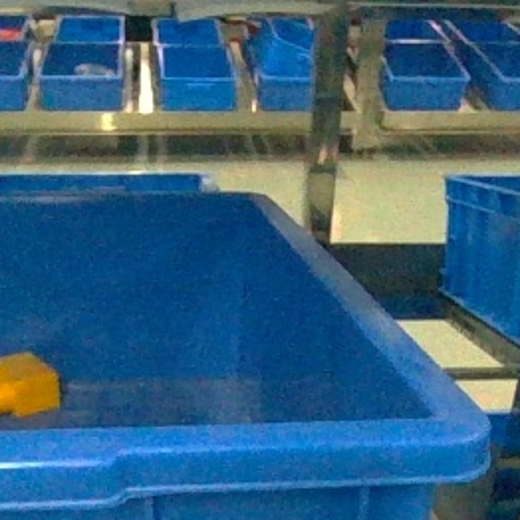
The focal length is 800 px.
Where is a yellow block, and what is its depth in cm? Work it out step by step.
Position in the image: (16, 384)
Edges: (8, 356), (23, 418)
Apparent size = √((23 − 8)² + (418 − 356)²) = 64 px
Actual size ≈ 5.5 cm
Distance = focal length × actual size ÷ apparent size = 800 × 5.5 ÷ 64 = 68.8 cm
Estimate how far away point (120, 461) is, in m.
0.223
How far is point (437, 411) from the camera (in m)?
0.253
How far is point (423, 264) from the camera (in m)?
1.140
